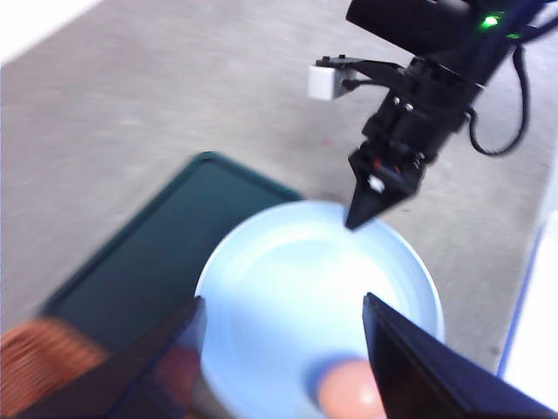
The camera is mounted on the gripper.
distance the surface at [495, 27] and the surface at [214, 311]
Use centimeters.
~28.1 cm

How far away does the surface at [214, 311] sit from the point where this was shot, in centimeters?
~31.8 cm

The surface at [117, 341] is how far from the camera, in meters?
~0.369 m

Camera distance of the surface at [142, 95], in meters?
~0.583 m

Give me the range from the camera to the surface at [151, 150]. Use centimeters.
~51.6 cm

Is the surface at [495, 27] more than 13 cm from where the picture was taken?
yes

